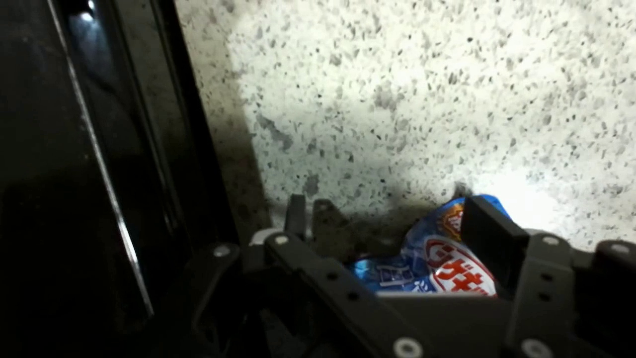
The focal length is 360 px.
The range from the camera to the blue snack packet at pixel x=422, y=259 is 18.4 centimetres.
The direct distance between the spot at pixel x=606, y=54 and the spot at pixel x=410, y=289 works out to 15.7 centimetres.
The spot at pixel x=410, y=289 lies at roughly 17.8 centimetres from the camera.
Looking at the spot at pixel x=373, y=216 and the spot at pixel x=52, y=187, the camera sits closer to the spot at pixel x=52, y=187.
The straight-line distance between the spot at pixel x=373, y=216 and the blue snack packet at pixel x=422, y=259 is 3.2 centimetres.
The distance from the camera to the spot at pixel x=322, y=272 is 9.6 centimetres.
